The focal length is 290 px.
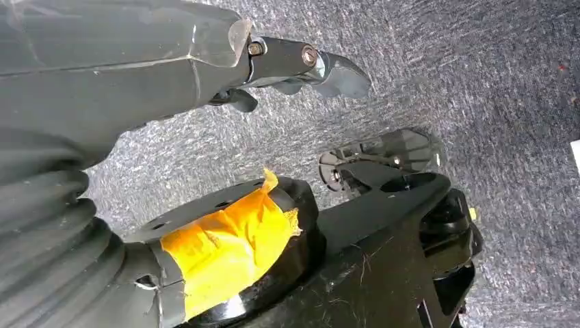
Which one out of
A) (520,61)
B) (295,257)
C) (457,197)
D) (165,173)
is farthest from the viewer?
(165,173)

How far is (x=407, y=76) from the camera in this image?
1.709 feet

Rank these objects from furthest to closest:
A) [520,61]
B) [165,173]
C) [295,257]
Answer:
[165,173], [520,61], [295,257]

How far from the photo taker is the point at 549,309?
20.50 inches

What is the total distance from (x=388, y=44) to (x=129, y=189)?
857 mm

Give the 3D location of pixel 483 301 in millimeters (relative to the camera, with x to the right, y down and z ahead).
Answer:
(365, 265, 563)

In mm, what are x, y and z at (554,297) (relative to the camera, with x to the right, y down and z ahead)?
(459, 234, 513)

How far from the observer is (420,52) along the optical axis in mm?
505

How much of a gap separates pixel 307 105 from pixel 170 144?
0.425 metres

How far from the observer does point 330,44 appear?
56.2cm

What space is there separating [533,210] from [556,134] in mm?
131

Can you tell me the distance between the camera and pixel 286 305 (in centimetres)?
11.8

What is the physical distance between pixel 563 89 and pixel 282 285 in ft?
1.800

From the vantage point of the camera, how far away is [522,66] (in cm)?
45.4

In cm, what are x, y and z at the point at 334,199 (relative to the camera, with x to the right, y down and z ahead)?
(8.7, 7.5, 64.2)

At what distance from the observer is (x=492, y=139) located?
49.2cm

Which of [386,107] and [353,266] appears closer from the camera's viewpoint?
[353,266]

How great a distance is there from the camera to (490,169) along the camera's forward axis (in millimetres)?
505

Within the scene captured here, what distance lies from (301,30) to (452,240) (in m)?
0.505

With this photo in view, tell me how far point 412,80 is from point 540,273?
0.410 metres

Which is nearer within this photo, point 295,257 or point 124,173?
point 295,257

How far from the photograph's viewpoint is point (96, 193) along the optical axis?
1003 millimetres
